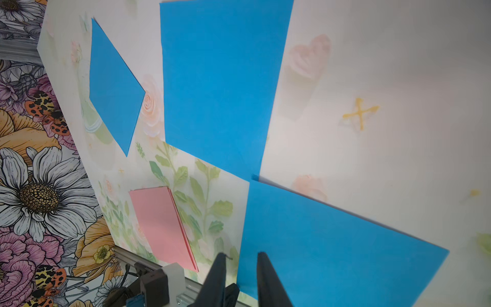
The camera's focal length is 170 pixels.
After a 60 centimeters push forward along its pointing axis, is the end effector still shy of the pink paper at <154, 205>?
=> No
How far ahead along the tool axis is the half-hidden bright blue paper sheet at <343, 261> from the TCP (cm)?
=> 6.9 centimeters
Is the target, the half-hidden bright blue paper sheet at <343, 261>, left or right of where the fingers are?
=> Right
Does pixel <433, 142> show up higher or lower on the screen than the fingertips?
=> Higher
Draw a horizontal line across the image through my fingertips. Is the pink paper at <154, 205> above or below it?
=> Above
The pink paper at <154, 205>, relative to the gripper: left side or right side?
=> Left
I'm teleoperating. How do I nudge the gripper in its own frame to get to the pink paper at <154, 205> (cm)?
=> 21.1 centimeters to the left, 18.5 centimeters down, 25.7 centimeters forward
